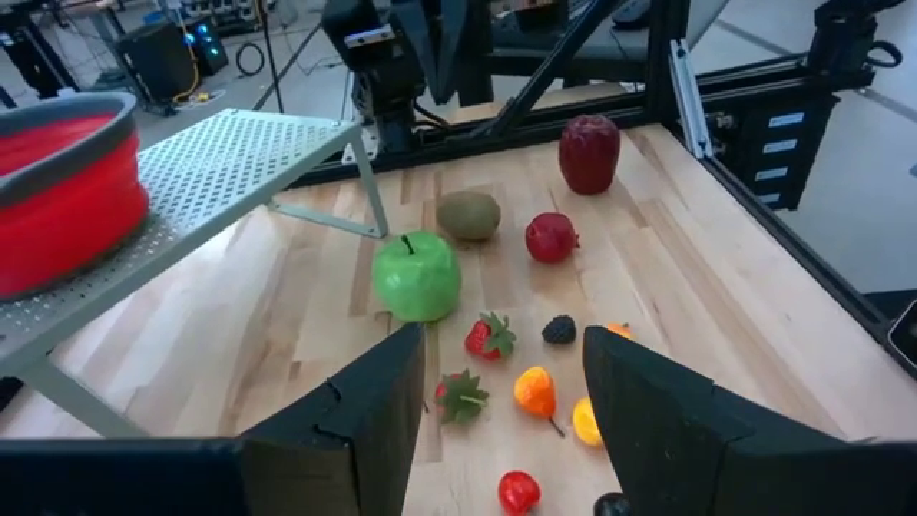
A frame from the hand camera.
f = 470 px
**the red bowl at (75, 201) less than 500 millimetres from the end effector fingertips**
Yes

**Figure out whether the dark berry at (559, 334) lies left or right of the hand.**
right

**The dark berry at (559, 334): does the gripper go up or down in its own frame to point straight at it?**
down

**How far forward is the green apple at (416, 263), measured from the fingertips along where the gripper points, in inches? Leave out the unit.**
10.3

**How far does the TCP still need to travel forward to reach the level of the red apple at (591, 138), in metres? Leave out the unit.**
0.403

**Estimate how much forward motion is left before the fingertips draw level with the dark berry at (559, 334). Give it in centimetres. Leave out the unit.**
22.7

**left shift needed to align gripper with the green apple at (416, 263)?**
Yes

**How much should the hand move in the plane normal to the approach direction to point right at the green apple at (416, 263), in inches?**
left by 1.9, then down by 3.0

